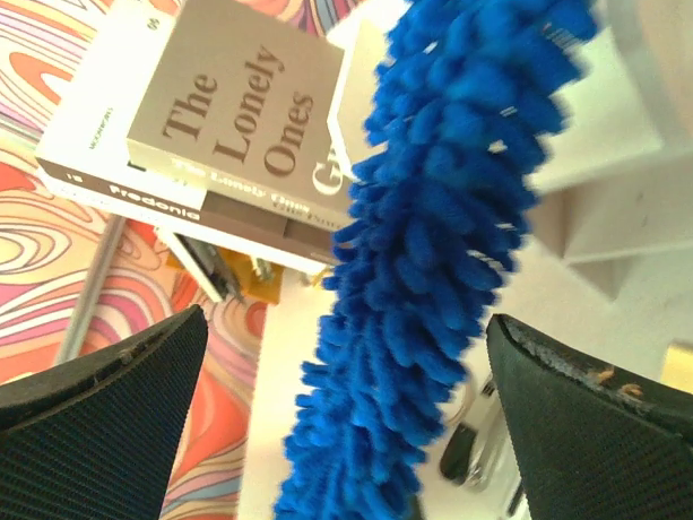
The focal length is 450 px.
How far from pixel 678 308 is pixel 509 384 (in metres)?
0.409

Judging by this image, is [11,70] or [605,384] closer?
[605,384]

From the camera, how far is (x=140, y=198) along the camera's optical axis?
37.9cm

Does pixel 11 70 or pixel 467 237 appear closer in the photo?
pixel 467 237

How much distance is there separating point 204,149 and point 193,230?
0.107m

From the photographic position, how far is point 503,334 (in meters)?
0.135

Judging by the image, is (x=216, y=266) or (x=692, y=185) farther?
(x=216, y=266)

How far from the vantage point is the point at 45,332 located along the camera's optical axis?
2.644 feet

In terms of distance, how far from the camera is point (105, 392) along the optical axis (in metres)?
0.089

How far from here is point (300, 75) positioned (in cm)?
38.1

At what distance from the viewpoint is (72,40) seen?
72.5 centimetres

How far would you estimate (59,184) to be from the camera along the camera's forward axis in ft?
1.263

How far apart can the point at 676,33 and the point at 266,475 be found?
85.9cm

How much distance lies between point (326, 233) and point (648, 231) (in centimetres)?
26.8

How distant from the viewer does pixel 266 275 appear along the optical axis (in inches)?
32.09

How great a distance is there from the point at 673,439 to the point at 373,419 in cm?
11.4

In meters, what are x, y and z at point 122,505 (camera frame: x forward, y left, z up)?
(0.096, 0.049, -0.054)

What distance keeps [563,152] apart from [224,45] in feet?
0.894

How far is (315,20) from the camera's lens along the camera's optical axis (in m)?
0.690

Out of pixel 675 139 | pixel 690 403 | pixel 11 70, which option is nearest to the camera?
pixel 690 403

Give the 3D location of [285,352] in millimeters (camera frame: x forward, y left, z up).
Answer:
(941, 128, -194)

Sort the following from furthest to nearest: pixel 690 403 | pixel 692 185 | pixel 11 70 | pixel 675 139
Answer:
pixel 11 70 → pixel 692 185 → pixel 675 139 → pixel 690 403

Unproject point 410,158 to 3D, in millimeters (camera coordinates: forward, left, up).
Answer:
(151, -22, 34)
